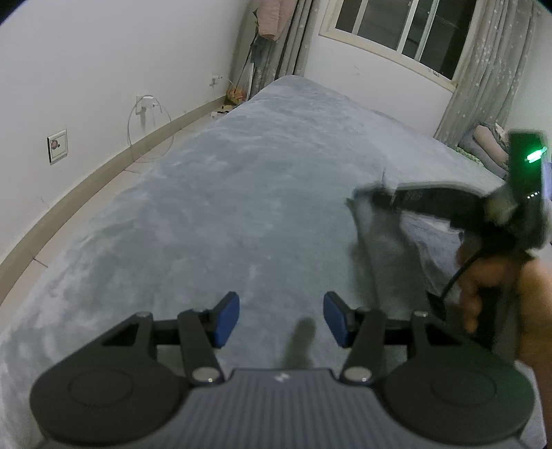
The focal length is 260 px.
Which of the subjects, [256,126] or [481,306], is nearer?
[481,306]

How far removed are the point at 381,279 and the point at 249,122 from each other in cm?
37.1

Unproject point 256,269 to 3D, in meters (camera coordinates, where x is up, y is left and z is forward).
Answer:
(-0.027, 0.019, 0.191)

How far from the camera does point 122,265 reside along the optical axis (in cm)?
15.4

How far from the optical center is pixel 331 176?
1.155 ft

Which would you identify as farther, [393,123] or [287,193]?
[393,123]

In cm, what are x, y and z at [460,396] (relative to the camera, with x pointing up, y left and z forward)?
(-4.0, -4.4, 4.2)

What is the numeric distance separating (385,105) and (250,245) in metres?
2.396

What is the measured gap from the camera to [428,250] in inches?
11.02

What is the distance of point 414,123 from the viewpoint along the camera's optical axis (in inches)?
81.46

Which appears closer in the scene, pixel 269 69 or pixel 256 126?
pixel 256 126

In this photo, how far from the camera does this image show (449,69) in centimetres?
182.5

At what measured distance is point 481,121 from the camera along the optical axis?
68.86 inches

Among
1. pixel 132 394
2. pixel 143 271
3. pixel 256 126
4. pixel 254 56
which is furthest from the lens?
pixel 254 56

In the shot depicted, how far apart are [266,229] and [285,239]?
2.0 centimetres

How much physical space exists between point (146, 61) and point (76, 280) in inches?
45.89

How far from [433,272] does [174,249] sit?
0.260m

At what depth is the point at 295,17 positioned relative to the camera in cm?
155.9

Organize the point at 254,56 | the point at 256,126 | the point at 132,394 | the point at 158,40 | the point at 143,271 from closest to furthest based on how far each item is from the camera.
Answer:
the point at 132,394 < the point at 143,271 < the point at 256,126 < the point at 158,40 < the point at 254,56

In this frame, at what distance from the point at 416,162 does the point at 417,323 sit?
0.658m

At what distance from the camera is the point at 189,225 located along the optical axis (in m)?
0.204

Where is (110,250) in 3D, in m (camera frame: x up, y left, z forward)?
(-0.012, 0.127, 0.159)

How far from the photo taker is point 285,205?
265 mm
